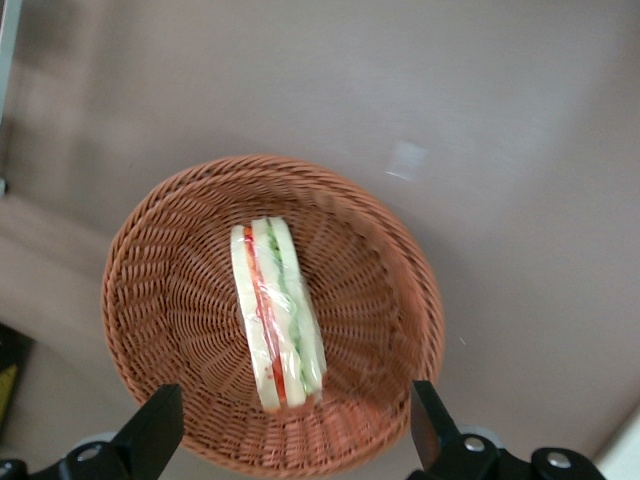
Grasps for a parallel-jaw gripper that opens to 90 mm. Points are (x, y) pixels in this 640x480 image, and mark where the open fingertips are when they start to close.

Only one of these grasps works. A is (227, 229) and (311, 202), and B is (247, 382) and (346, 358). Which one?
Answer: B

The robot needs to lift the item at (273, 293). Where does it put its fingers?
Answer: [[249, 369], [329, 342]]

